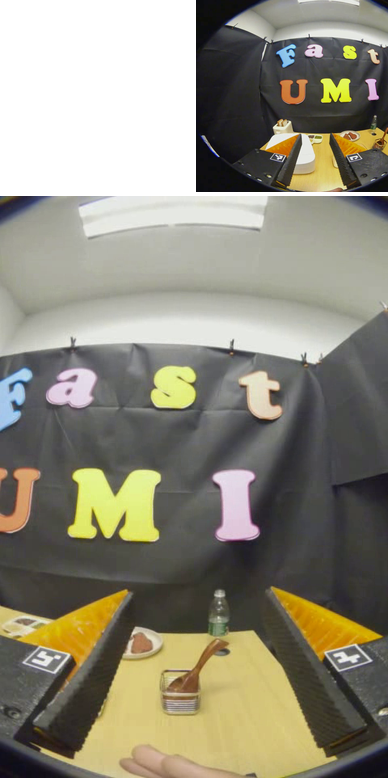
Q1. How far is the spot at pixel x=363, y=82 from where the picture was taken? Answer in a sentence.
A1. The depth at the spot at pixel x=363, y=82 is 66 centimetres.

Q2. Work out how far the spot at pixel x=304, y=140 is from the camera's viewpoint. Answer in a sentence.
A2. The camera sees the spot at pixel x=304, y=140 at a depth of 41 centimetres.

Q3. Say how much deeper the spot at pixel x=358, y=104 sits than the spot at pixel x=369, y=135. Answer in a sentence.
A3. The spot at pixel x=358, y=104 is more remote from the camera than the spot at pixel x=369, y=135 by 25 centimetres.

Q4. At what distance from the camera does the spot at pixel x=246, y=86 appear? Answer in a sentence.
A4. Looking through the camera, the spot at pixel x=246, y=86 is about 77 centimetres away.

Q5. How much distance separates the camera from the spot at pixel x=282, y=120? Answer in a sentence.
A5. The spot at pixel x=282, y=120 is at a depth of 68 centimetres.

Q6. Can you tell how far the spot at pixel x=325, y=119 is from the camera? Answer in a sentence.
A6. The spot at pixel x=325, y=119 has a depth from the camera of 77 centimetres.

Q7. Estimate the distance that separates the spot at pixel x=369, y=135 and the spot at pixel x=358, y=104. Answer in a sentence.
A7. As the crow flies, the spot at pixel x=369, y=135 to the spot at pixel x=358, y=104 is 40 centimetres.

